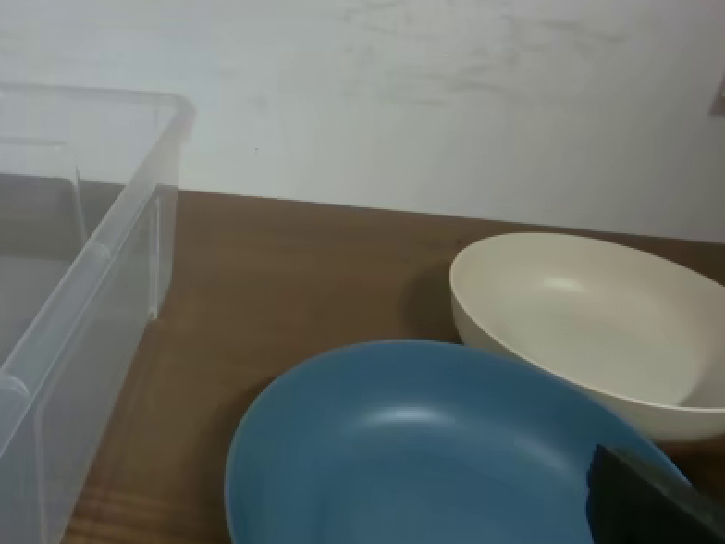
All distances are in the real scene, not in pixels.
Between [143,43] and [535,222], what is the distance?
0.43m

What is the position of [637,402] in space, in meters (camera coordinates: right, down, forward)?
(0.138, 0.066, 0.330)

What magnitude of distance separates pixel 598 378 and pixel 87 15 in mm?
532

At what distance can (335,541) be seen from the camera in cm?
28.0

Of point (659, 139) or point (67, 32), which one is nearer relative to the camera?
point (67, 32)

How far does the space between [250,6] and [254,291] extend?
10.70 inches

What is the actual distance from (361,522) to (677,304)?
31.0 centimetres

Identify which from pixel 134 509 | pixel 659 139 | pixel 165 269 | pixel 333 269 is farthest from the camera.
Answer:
pixel 659 139

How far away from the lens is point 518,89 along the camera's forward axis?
580mm

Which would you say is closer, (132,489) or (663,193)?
(132,489)

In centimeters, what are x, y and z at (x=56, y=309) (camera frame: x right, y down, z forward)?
(-10.1, 1.3, 18.6)

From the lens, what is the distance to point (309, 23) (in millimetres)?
548

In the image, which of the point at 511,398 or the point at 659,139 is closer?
the point at 511,398

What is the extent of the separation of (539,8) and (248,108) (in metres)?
0.28

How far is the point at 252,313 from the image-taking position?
43.3 centimetres

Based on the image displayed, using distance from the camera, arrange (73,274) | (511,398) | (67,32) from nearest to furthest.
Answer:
(73,274), (511,398), (67,32)

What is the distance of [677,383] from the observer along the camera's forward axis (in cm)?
43.1

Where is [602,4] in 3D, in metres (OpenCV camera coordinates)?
(0.201, -0.228, 0.542)

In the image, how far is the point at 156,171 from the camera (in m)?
0.31

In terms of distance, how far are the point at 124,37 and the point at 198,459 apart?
1.401 feet

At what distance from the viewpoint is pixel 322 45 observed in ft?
1.83

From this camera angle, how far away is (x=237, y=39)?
0.55 m

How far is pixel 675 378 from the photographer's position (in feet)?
1.43
